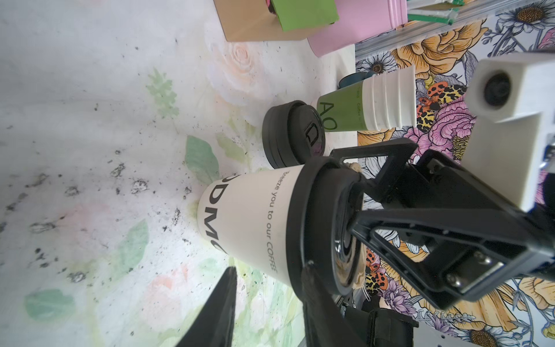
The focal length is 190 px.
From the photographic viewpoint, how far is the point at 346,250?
12.7 cm

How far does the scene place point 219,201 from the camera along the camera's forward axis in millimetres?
156

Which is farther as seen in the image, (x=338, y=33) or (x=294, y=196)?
(x=338, y=33)

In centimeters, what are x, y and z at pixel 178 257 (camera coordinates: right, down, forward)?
(-7.6, 6.9, 16.0)

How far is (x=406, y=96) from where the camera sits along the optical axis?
0.28 m

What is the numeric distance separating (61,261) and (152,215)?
0.162 ft

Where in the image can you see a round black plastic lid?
[300,228]

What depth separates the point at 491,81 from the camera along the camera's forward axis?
124 millimetres

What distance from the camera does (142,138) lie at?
0.14m

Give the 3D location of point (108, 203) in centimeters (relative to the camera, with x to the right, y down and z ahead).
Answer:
(-10.4, 2.2, 12.5)

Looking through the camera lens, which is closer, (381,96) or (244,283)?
(244,283)

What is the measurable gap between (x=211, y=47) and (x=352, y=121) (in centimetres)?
24.4

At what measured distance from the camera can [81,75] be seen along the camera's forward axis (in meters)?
0.12

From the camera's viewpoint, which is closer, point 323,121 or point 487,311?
point 323,121

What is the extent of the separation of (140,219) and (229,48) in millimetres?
179

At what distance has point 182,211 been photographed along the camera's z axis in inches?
6.47

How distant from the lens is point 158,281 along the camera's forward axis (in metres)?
0.15

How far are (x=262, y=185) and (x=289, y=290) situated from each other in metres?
0.23
